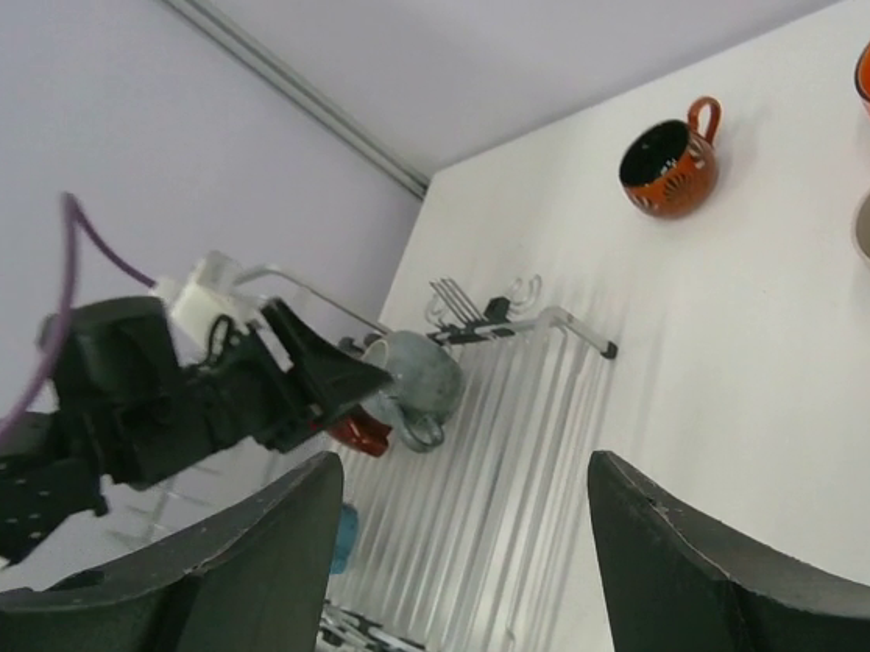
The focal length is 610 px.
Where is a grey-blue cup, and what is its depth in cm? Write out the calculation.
Pixel: (421, 398)
Edge pixels: (368, 350), (449, 417)
Apparent size = √((449 - 368)² + (417 - 350)²) = 105 px
Actual size ≈ 10.5 cm
Distance from the camera = focal length · actual size / apparent size = 610 · 10.5 / 105 = 61.0 cm
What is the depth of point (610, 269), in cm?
61.5
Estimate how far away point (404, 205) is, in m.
1.03
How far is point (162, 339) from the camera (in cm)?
36.6
